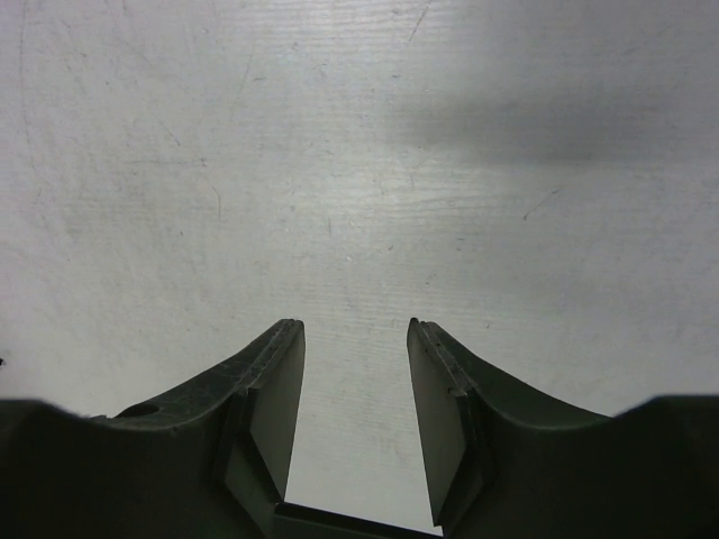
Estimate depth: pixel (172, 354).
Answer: It's 341 millimetres away.
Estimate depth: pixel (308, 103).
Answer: It's 216 millimetres away.
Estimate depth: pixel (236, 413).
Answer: It's 75 millimetres away.
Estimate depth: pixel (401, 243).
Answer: It's 241 millimetres away.
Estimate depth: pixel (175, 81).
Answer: It's 228 millimetres away.
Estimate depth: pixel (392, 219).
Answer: It's 236 millimetres away.
